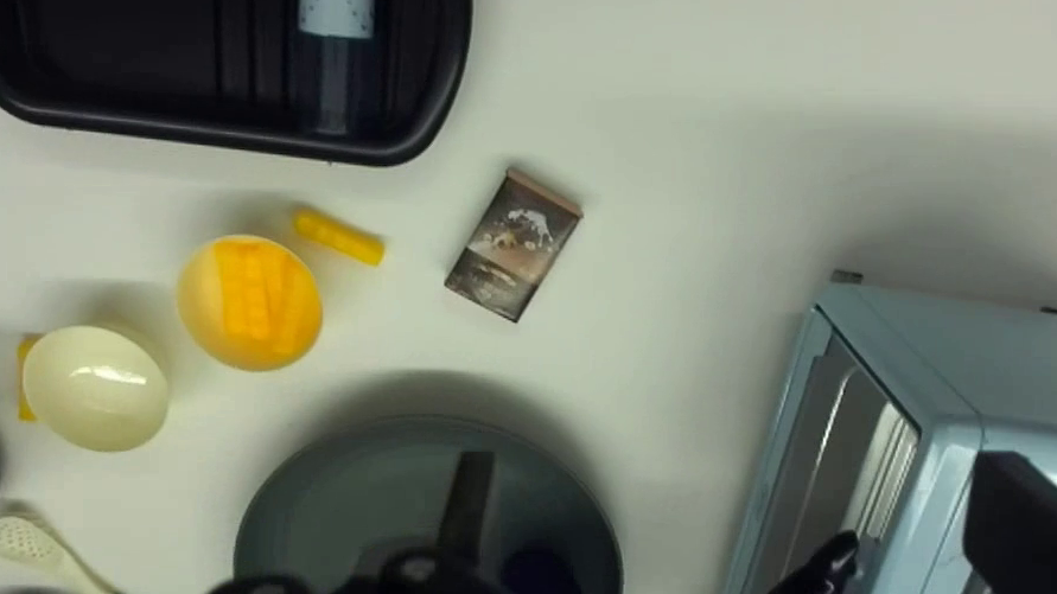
Measured point to point, the empty cream bowl at [94, 389] and the black tray at [212, 133] are 182 millimetres apart.
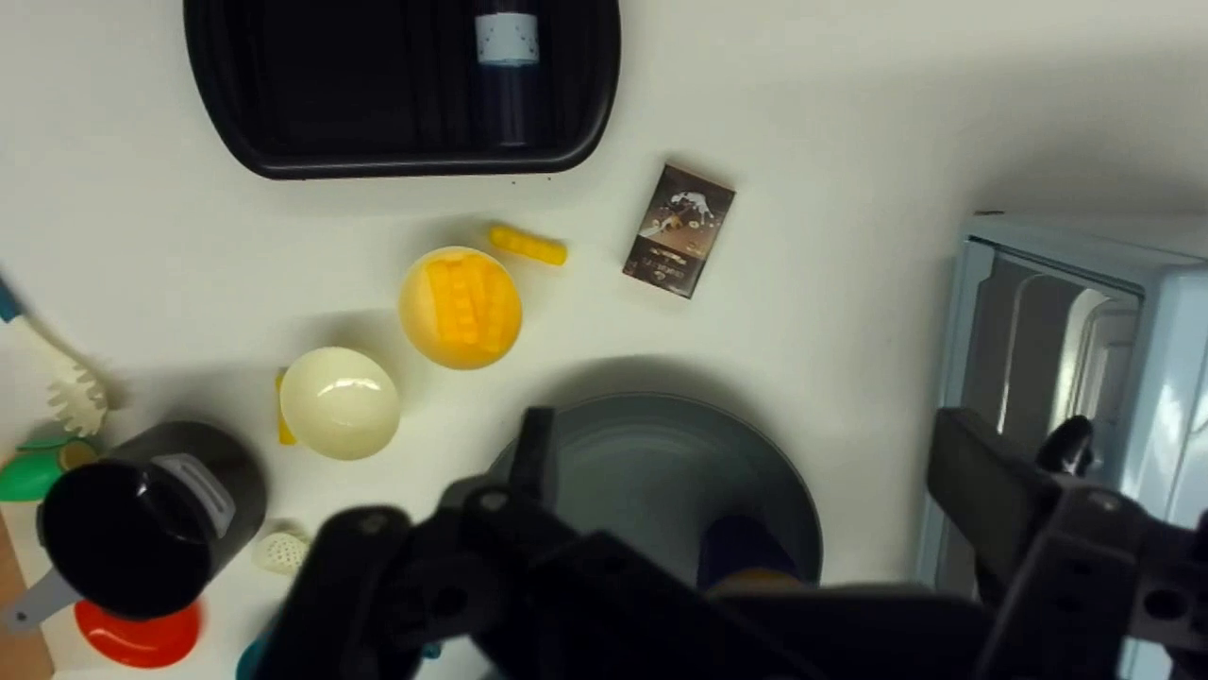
Measured point to point, the matching empty cream bowl at [341, 416] and the black tray at [378, 161] are 182 millimetres apart.
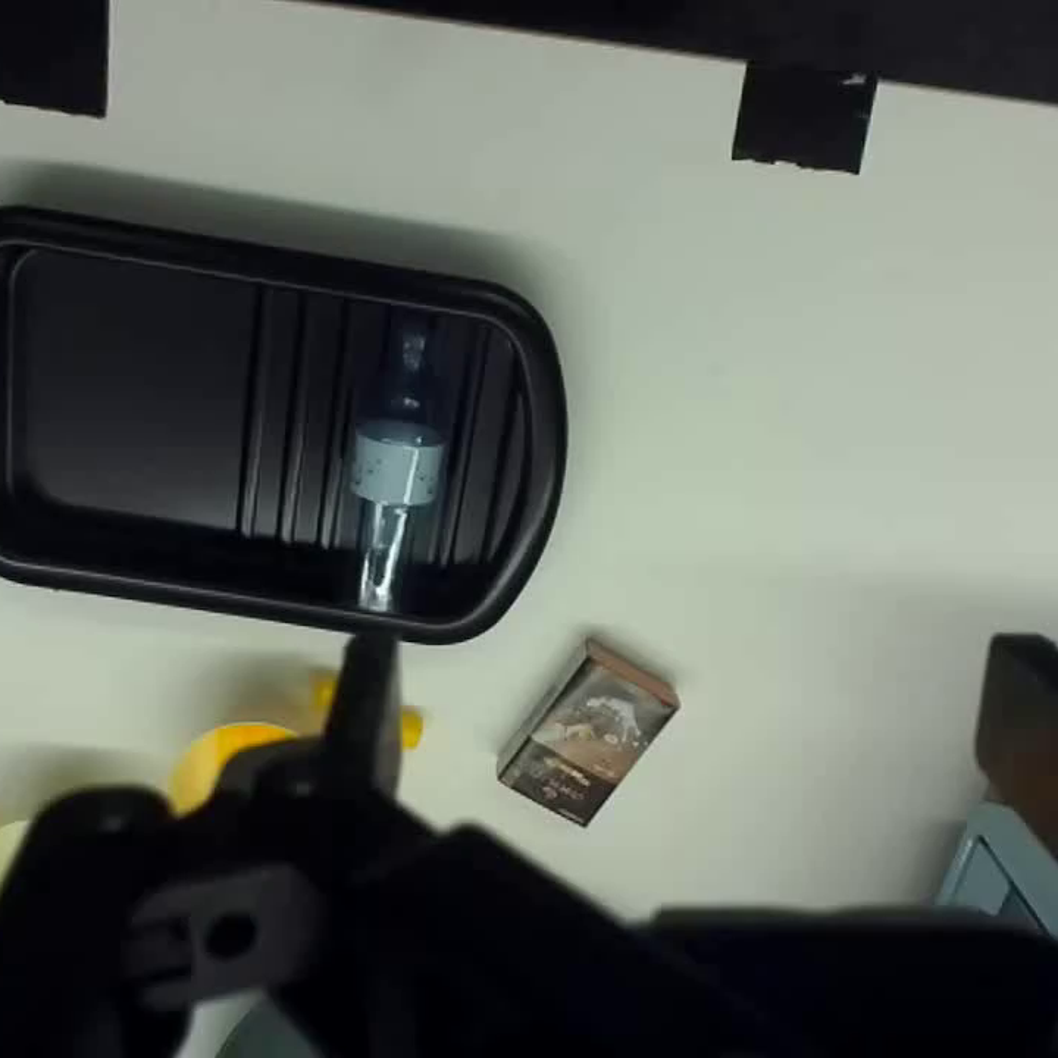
Measured point to point, the small box at [589, 733] and the black tray at [135, 397] are 242 millimetres apart.
